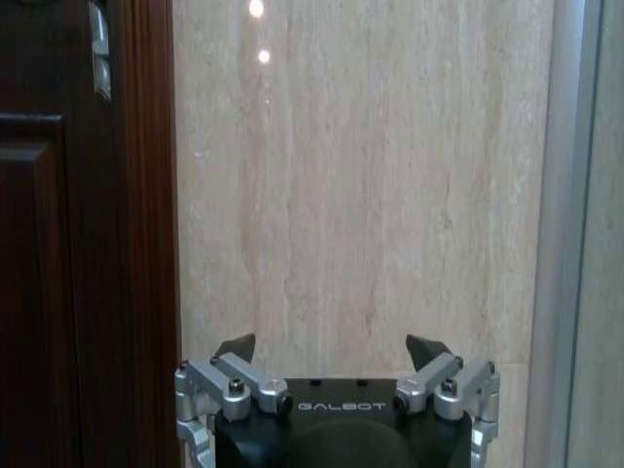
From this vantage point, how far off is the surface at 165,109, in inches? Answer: 14.3 inches
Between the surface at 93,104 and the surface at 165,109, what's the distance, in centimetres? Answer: 18.8 centimetres
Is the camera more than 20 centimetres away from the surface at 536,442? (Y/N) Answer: Y
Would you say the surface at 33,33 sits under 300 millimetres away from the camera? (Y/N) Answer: N
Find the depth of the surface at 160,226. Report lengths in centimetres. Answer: 37.0 centimetres
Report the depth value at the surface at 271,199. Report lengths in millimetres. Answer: 406 millimetres
